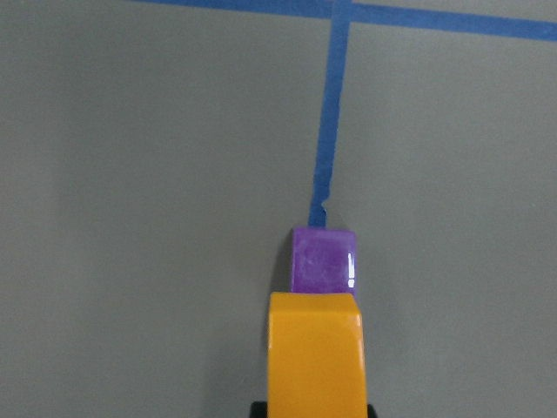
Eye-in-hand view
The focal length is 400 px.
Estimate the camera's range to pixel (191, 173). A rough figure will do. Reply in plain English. Somewhere near 221 mm.
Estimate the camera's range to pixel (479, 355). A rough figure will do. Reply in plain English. Somewhere near 222 mm.
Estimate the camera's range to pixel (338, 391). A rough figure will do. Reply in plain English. Somewhere near 140 mm.
